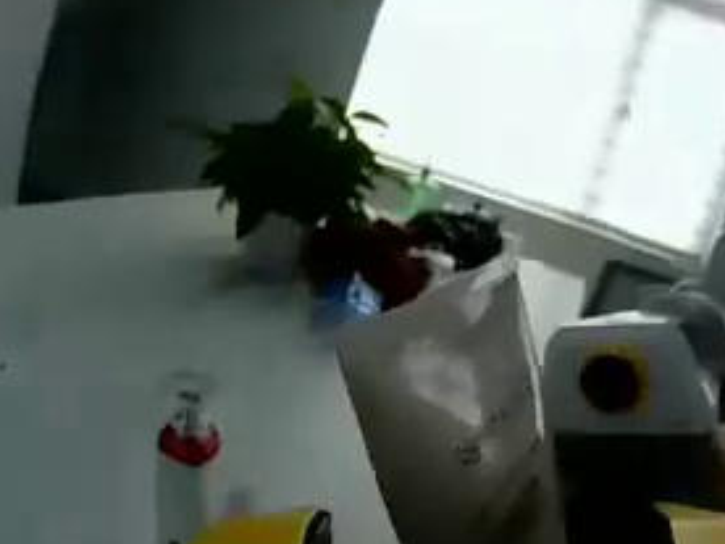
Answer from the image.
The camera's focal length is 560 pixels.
[request] Work out whether the spot at pixel (27, 24) or the spot at pixel (673, 19) is the more distant one.
[reply] spot at pixel (27, 24)
[request] How much farther off is the spot at pixel (306, 35) than the point located at (187, 471), in feet? Digits only.
[reply] 6.8
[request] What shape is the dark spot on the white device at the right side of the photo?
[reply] The dark spot is round.
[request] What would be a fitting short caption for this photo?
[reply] Potted plant and full bag on a white table
[request] Looking at this photo, what's the depth of the potted plant located at (287, 164), in feet? Digits only.
[reply] 3.3
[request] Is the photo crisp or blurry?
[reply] The photo is blurry, with soft edges and little fine detail.
